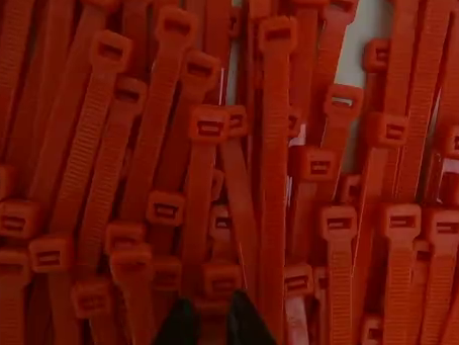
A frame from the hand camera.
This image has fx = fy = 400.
How far must the fingertips go to be at the strap near 278,31, in mm? No need to be exact.
approx. 70 millimeters
